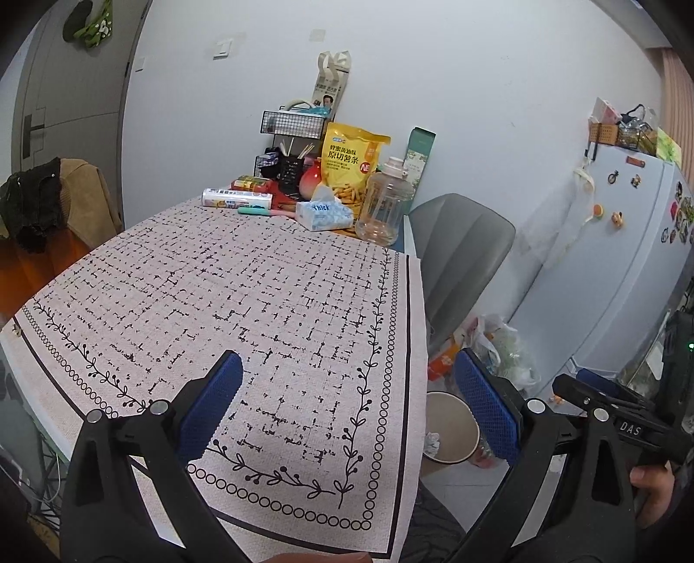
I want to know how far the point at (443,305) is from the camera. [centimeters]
95.6 cm or so.

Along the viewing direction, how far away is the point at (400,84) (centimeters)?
About 83.4 cm from the camera.

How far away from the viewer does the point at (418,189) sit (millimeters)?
Estimated at 1047 mm.

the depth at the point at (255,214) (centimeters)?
Maybe 67.8 cm.

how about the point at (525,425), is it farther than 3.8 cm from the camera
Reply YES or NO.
YES

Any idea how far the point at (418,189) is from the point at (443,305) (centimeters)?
Just about 48.8 cm.

